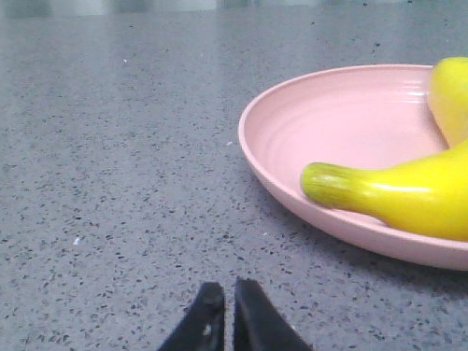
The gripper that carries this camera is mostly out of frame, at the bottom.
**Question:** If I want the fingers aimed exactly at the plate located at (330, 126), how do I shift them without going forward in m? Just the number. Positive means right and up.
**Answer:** [+0.069, +0.015]

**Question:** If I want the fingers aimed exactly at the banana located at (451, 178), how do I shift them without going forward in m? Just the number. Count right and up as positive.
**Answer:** [+0.087, +0.019]

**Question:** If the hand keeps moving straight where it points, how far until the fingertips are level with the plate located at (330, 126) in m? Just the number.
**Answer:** 0.198

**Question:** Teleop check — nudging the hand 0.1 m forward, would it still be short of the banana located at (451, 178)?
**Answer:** no

